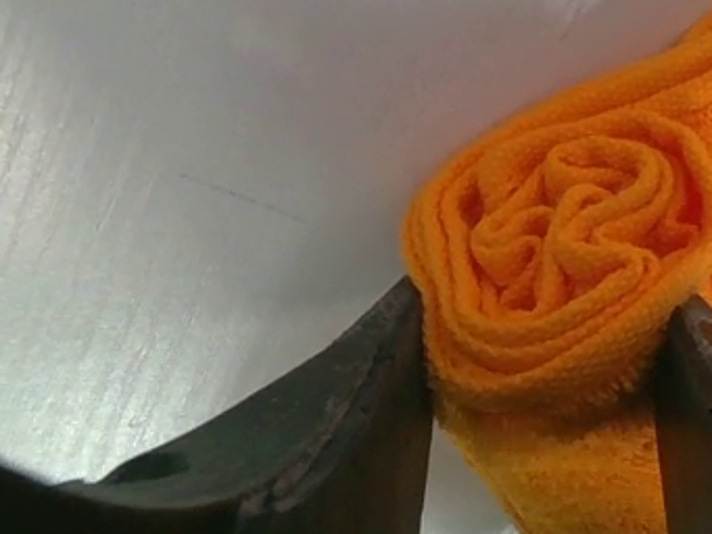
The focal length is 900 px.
Prompt: Depth of the surface at (552, 5) from the viewer in cm?
Response: 12.8 cm.

Prompt: Need depth of the surface at (577, 286) from the camera. In cm, please.
Response: 12.7 cm.

Prompt: From this vantage point, how far off is the surface at (55, 61) in cm?
Response: 11.4 cm.

Prompt: How far is the surface at (479, 59) from me, looking through this camera in cm?
Response: 13.1 cm.

Prompt: Checking: how far is the surface at (710, 119) from my camera right now in cm?
Response: 13.4 cm.

Prompt: What's farther from the viewpoint: the surface at (32, 165) or the surface at (276, 278)?
Response: The surface at (276, 278).

Prompt: Distance of the surface at (577, 286) relative to the surface at (710, 119) in cm?
Response: 3.7 cm.

